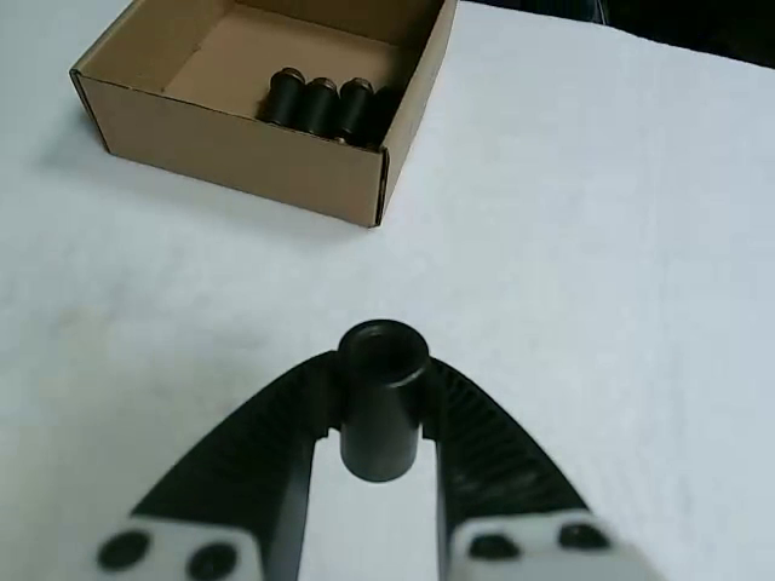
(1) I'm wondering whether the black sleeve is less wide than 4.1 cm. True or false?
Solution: true
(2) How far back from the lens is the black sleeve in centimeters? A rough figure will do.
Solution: It's roughly 12 cm from the lens.
